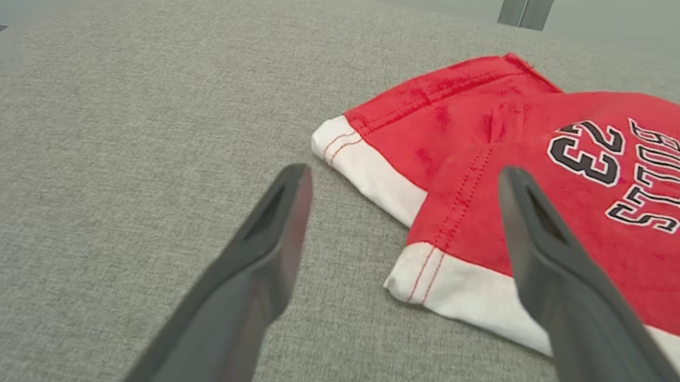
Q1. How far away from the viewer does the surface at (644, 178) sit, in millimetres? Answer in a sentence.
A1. The distance from the camera to the surface at (644, 178) is 185 millimetres.

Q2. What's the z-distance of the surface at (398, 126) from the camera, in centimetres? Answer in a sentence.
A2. Relative to the camera, the surface at (398, 126) sits at a depth of 24.5 centimetres.

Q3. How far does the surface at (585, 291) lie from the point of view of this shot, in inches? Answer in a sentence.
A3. The camera sees the surface at (585, 291) at a depth of 2.8 inches.

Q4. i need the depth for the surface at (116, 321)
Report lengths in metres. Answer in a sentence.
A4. The camera is separated from the surface at (116, 321) by 0.175 metres.

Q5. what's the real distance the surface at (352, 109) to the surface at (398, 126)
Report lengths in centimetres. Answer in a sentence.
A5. From the surface at (352, 109) to the surface at (398, 126) it is 2.6 centimetres.

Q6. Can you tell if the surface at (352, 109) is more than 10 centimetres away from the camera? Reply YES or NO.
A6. YES

